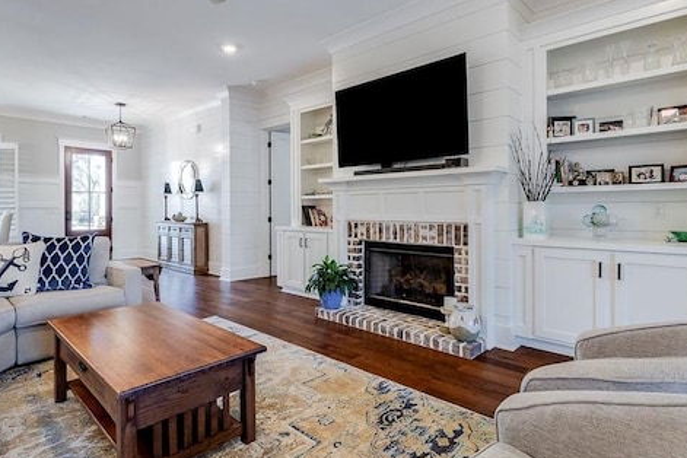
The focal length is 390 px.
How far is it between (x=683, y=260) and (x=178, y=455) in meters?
3.10

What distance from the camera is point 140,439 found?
1.74 metres

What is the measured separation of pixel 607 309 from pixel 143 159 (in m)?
8.14

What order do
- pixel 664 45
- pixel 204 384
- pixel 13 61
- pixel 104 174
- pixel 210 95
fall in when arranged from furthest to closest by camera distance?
pixel 104 174 → pixel 210 95 → pixel 13 61 → pixel 664 45 → pixel 204 384

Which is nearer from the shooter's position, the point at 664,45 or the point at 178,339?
the point at 178,339

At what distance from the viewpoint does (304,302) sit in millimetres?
4574

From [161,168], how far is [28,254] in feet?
16.5

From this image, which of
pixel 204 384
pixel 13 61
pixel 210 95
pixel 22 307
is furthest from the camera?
pixel 210 95

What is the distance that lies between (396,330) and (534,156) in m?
1.83

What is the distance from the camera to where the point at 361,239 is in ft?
13.4

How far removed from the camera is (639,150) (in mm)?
3161

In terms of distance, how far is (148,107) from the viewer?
21.3 feet

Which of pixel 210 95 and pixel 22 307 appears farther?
pixel 210 95

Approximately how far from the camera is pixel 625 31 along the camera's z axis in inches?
120

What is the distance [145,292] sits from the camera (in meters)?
4.95

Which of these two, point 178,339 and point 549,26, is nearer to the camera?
point 178,339

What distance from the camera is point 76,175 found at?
716 centimetres

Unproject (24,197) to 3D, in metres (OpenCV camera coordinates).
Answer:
(-5.61, -0.55, 6.42)

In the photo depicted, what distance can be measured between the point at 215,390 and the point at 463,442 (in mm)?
1184

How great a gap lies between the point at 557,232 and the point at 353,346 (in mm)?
1970

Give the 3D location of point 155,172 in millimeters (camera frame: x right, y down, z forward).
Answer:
(-3859, -1146, 7674)

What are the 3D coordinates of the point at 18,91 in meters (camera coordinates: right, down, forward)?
(-4.83, -2.04, 5.36)

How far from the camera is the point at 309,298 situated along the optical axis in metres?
4.79
